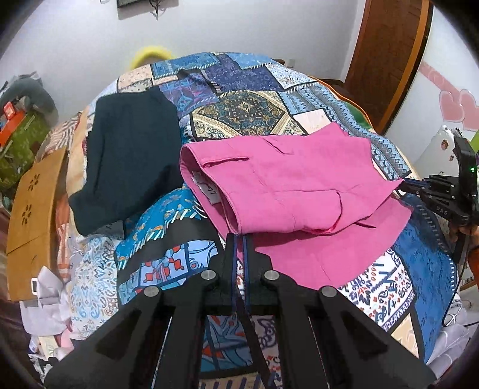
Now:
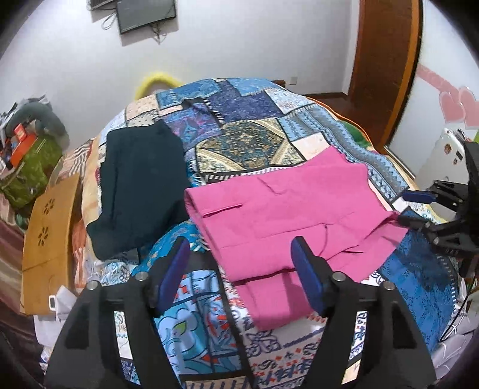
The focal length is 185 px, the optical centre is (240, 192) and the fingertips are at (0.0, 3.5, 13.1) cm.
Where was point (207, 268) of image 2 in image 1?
[205, 238]
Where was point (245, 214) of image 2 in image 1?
[253, 167]
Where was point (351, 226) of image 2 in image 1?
[364, 195]
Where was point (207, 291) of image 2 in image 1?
[205, 266]
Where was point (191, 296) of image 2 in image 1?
[185, 273]
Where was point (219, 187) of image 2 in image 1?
[221, 141]
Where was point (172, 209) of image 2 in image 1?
[163, 175]
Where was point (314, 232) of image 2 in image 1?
[327, 196]
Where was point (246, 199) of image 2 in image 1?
[253, 154]
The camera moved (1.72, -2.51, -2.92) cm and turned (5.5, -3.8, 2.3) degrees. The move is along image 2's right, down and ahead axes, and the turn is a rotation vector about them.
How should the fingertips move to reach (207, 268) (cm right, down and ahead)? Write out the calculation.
In image 1: (205, 238)
Lens distortion: too large to triangulate
Depth: about 18.6 cm
Right of the camera: about -3.6 cm
Down from the camera: about 8.2 cm
Offset = (right, down, depth) - fingertips = (-3.6, 8.2, 18.6) - (0.0, 3.5, 13.1) = (-3.6, 4.7, 5.5) cm
Is that point where the fingertips would close? no
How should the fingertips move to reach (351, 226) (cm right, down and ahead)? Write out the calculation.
In image 1: (364, 195)
Lens distortion: too large to triangulate
Depth: about 21.6 cm
Right of the camera: about 15.2 cm
Down from the camera: about 4.7 cm
Offset = (right, down, depth) - fingertips = (15.2, 4.7, 21.6) - (0.0, 3.5, 13.1) = (15.2, 1.2, 8.5) cm
Is that point where the fingertips would close? no
